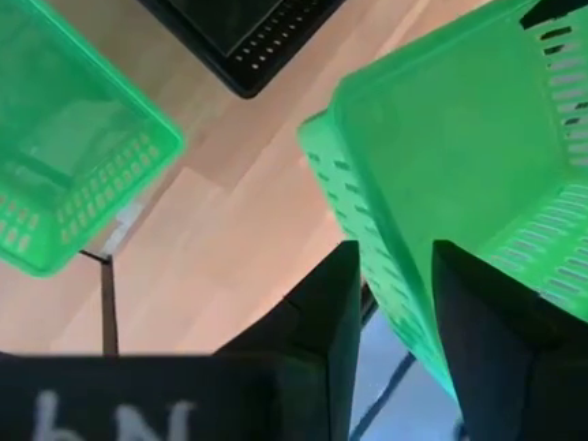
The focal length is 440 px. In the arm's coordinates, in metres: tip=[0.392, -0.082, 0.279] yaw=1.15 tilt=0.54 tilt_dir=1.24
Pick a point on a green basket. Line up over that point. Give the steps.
Green basket: pixel (44, 141)
Spot straight below the gripper: (179, 119)
Offset right in the image: about -0.088 m
Offset up in the image: about -0.005 m
Image right, in the arm's axes = (cos(yaw), sin(yaw)) = (cos(1.15), sin(1.15)) = (0.408, 0.913)
Image up, in the arm's axes = (-sin(yaw), cos(yaw)) = (-0.913, 0.408)
Move = offset right * image right + offset up * image up = -0.088 * (0.408, 0.913) + (-0.005) * (-0.913, 0.408) = (-0.031, -0.082) m
New position = tip + move = (0.392, -0.082) + (-0.031, -0.082) = (0.361, -0.164) m
Length of the move = sqrt((-0.031)^2 + (-0.082)^2) = 0.088 m
Lined up before moving (within 0.02 m)? 0.088 >= 0.02, so no
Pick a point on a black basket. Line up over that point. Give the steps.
Black basket: pixel (292, 15)
Spot straight below the gripper: (179, 119)
Offset right in the image: about 0.062 m
Offset up in the image: about 0.070 m
Image right, in the arm's axes = (cos(yaw), sin(yaw)) = (cos(1.15), sin(1.15)) = (0.408, 0.913)
Image up, in the arm's axes = (-sin(yaw), cos(yaw)) = (-0.913, 0.408)
Move = offset right * image right + offset up * image up = 0.062 * (0.408, 0.913) + 0.070 * (-0.913, 0.408) = (-0.039, 0.085) m
New position = tip + move = (0.392, -0.082) + (-0.039, 0.085) = (0.353, 0.003) m
Length of the move = sqrt((-0.039)^2 + 0.085^2) = 0.094 m
Lined up before moving (within 0.02 m)? 0.094 >= 0.02, so no
